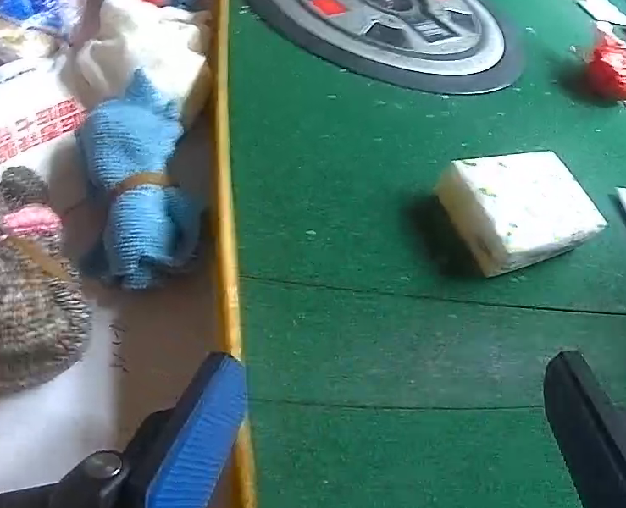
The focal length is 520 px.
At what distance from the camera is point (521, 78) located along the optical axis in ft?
1.10

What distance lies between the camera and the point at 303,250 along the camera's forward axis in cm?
20.7

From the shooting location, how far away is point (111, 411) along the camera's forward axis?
0.15 m

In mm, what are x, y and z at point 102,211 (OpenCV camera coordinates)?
(-76, -14, 178)

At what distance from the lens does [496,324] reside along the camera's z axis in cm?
20.7

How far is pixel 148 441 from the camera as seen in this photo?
0.09m

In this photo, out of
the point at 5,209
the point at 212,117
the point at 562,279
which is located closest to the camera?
the point at 5,209

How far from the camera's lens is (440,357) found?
0.632ft

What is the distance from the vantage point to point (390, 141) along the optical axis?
0.26 metres

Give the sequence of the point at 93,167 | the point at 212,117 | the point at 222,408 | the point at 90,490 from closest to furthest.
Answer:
the point at 90,490 → the point at 222,408 → the point at 93,167 → the point at 212,117

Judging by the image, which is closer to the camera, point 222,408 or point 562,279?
point 222,408

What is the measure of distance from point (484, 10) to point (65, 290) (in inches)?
15.43

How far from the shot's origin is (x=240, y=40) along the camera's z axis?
27.8 cm

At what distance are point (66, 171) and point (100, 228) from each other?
0.03 metres

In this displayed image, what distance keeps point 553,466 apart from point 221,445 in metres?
0.14

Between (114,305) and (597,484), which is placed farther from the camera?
(114,305)

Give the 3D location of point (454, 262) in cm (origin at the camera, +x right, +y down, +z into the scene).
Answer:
(6.1, 0.4, 22.1)

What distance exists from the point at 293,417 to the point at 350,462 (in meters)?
0.02

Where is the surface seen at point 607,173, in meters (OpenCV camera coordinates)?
(0.187, -0.050, 0.294)

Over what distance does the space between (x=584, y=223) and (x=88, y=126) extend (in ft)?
0.71

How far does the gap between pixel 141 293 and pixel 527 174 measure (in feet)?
0.58

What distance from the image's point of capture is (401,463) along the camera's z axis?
166 millimetres

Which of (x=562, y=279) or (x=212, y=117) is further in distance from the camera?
(x=562, y=279)
